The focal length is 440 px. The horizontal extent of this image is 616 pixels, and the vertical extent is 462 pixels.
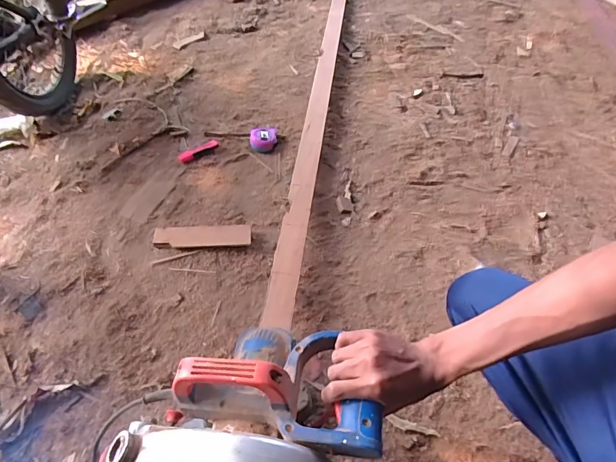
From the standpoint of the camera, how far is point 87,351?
2.407 ft

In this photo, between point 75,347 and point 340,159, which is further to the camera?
point 340,159

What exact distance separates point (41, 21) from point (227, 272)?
0.790 metres

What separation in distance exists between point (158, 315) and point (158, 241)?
0.166 metres

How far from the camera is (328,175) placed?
3.458ft

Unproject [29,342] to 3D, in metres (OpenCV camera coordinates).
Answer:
(-0.492, 0.198, 0.739)

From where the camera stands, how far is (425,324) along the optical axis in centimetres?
82.3

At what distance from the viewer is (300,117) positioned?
1.206 m

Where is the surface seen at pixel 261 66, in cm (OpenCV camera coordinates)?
(-14.6, -50.7, 134.5)

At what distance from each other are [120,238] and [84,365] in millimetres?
285

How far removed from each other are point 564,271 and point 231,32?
4.441 ft

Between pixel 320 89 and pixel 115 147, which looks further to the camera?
pixel 320 89

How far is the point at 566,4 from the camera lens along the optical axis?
1663mm

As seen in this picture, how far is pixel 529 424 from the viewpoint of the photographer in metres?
0.563

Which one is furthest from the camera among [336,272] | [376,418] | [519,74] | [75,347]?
[519,74]

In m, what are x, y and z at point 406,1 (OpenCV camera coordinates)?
(0.377, -0.883, 1.720)

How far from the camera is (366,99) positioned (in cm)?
127.9

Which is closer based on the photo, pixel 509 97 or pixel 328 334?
pixel 328 334

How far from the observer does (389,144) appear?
115.6cm

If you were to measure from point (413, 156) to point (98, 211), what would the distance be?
0.768 metres

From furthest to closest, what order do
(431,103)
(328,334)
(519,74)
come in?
(519,74) → (431,103) → (328,334)

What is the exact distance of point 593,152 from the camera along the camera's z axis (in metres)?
1.183

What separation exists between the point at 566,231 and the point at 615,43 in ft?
3.014
